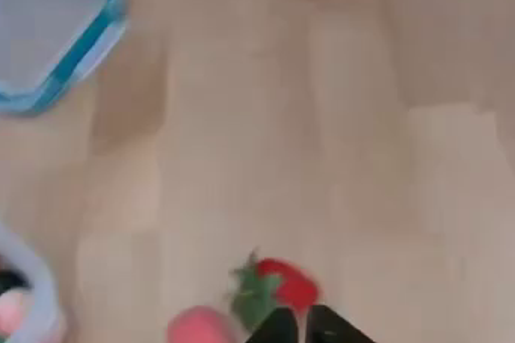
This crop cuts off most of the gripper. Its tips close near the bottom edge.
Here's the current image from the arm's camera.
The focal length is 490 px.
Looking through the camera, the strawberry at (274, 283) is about 215 mm away.
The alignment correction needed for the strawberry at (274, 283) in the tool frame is 3 mm to the left and 34 mm down.
